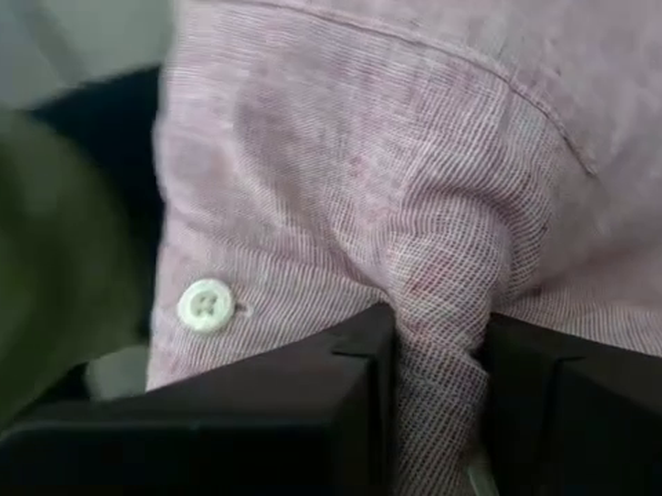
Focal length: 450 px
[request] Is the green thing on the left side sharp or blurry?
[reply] Blurry
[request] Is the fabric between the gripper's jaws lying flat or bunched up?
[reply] It is bunched up into gathered folds between the jaws.
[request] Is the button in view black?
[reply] No, the button is white.
[request] gripper aperture needed for the glossy white button located at column 206, row 303, in centimeters? Return JSON.
[reply] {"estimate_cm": 1.2}
[request] What's the 3D distance the pale pink shirt located at column 472, row 179 to the glossy white button located at column 206, row 303, in centimeters? Return JSON.
[reply] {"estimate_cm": 6.3}
[request] What's the depth to the glossy white button located at column 206, row 303, in centimeters? Return JSON.
[reply] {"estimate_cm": 9.9}
